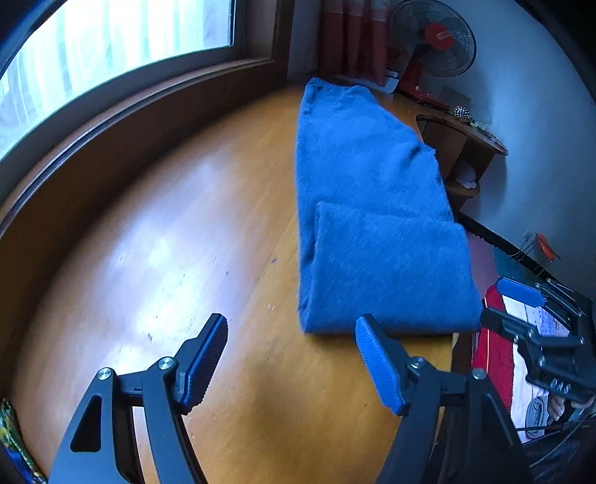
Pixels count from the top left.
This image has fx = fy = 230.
Compute the depth of the point at <113, 321> in camera coordinates.
15 centimeters.
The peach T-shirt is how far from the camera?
No peach T-shirt in view.
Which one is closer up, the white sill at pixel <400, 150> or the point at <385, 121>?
No white sill in view.
Point to the small wooden side table, then give the depth in centimeters.
<462, 145>, 74 centimeters
Quick one: depth of the wooden sill at pixel <130, 101>?
23 centimeters.
In this picture, how far from the camera is the blue knit garment at pixel <367, 186>?
26 centimeters.
how about the point at <329, 435>, is it farther than 29 centimeters from the camera
(yes/no)
No.
